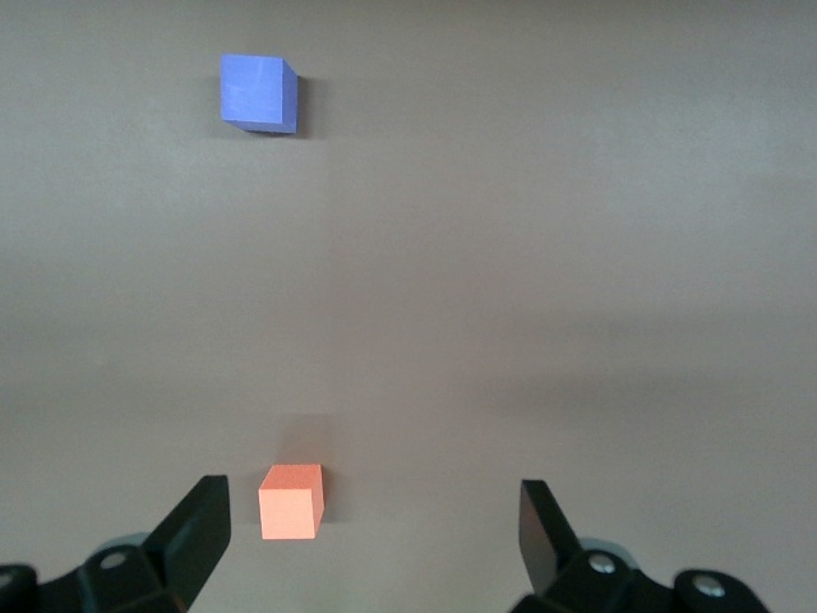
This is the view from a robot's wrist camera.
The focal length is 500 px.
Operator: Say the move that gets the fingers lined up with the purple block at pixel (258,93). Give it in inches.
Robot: left: 5.2 inches / up: 9.0 inches
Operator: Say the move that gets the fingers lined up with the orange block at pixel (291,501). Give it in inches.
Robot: left: 4.8 inches / down: 7.9 inches
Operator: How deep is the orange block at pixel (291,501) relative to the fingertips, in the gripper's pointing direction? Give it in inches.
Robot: 14.5 inches
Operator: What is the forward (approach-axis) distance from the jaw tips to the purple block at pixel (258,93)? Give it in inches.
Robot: 13.2 inches
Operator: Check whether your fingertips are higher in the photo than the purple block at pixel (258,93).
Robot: no
